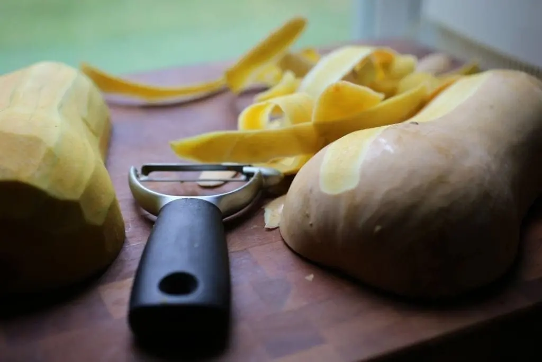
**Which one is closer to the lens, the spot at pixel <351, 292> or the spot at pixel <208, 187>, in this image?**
the spot at pixel <351, 292>

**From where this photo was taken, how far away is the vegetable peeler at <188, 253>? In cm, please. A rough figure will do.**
approximately 35 centimeters

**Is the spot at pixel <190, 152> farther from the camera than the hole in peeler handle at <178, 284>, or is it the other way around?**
the spot at pixel <190, 152>

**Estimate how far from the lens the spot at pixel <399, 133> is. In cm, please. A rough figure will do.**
approximately 38 centimeters

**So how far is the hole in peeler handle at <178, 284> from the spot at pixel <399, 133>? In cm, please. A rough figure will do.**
approximately 12 centimeters

